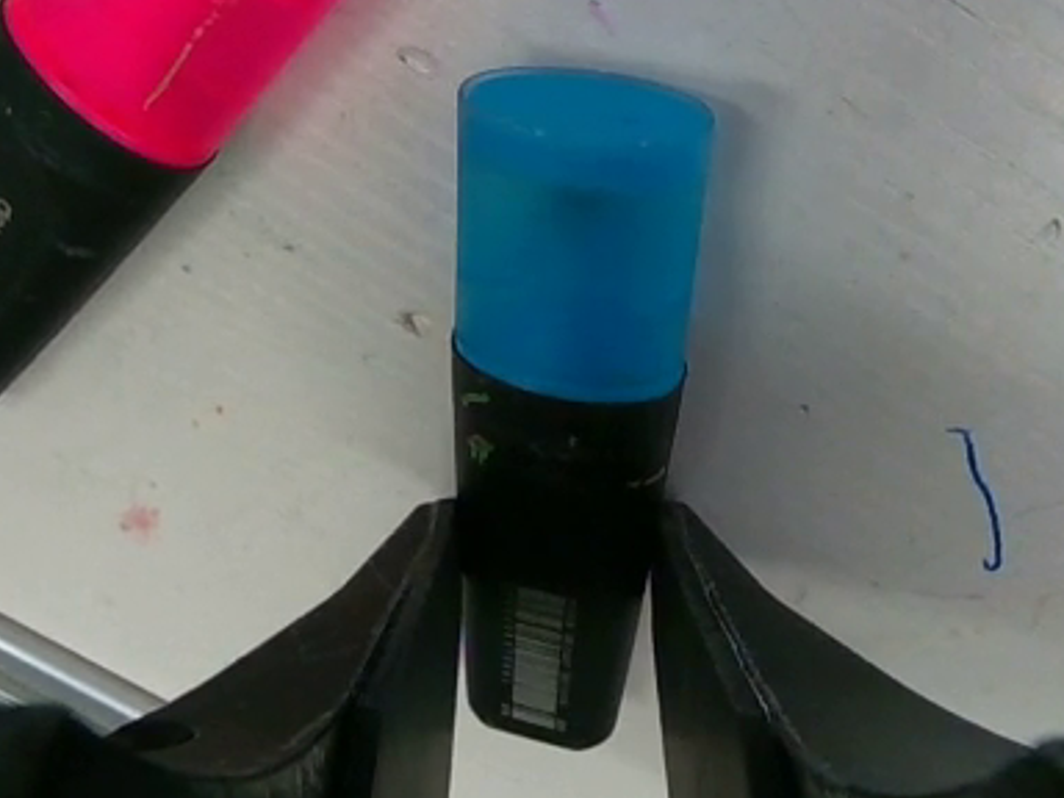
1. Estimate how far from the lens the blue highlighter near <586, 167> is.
11 centimeters
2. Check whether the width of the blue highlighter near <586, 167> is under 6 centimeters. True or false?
True
